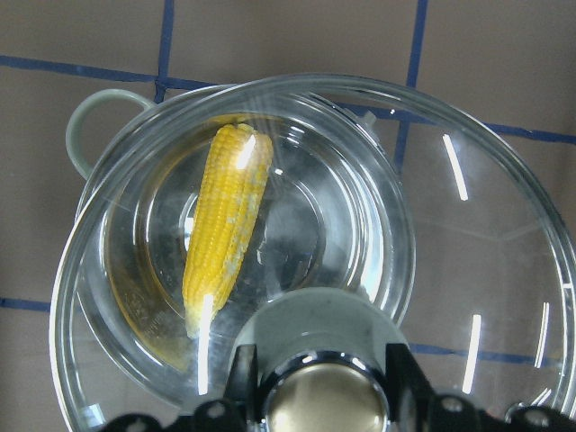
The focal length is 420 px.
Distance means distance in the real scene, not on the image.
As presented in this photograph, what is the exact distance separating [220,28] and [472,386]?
18.05 inches

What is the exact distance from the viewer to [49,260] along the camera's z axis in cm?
42.6

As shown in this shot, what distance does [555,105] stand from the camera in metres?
0.423

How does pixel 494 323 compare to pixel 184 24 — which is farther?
pixel 494 323

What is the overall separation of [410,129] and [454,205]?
9.1 cm

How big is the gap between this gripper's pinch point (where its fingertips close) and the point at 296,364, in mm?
25

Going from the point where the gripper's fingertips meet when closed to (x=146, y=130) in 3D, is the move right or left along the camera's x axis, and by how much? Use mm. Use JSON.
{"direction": "left", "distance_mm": 78}

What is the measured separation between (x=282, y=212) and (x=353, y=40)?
0.193m

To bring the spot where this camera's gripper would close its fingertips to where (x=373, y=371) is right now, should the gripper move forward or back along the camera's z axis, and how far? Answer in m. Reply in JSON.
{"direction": "back", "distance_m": 0.020}

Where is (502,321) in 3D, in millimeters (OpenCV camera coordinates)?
(226, 117, 449)

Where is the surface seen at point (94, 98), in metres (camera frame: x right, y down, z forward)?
(-0.139, -0.081, 0.292)

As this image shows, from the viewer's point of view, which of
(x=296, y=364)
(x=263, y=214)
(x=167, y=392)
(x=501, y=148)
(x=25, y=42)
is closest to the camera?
(x=296, y=364)

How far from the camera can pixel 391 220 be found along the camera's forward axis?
0.290 m

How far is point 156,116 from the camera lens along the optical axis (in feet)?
0.637

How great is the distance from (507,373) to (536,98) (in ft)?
0.967

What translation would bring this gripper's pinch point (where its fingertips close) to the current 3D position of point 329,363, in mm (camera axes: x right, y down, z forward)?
(1, -10, -21)

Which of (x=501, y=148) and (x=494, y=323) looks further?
(x=494, y=323)

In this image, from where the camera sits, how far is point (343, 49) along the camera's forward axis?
0.408 metres

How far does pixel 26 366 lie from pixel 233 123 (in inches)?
13.86

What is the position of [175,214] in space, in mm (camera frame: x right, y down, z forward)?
(-95, 1, 333)

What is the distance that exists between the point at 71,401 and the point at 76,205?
11.04 inches

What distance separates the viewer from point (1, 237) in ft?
1.382

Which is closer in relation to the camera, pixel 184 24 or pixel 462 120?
pixel 462 120

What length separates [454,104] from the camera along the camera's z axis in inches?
16.50

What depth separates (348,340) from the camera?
15.0cm

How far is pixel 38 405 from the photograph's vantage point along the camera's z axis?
17.47 inches

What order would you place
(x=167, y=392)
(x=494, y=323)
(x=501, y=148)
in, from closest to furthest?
(x=501, y=148) → (x=167, y=392) → (x=494, y=323)
